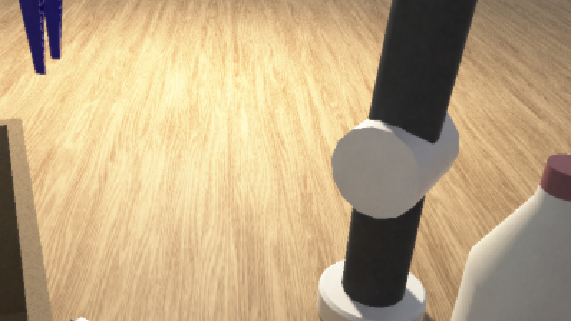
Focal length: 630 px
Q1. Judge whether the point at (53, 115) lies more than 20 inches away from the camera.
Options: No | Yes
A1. Yes

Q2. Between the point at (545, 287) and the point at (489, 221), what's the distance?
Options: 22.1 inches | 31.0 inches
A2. 22.1 inches

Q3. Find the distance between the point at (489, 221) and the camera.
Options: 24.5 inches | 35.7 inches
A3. 35.7 inches

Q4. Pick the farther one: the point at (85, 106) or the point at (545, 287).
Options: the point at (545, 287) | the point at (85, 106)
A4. the point at (85, 106)

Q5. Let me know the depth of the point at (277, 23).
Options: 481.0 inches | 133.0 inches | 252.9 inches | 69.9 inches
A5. 69.9 inches

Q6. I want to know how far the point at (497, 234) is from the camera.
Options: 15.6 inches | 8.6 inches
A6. 15.6 inches

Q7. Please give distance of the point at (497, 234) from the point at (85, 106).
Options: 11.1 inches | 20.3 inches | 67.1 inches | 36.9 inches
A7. 36.9 inches

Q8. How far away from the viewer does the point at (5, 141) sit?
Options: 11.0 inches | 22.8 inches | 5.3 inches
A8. 22.8 inches

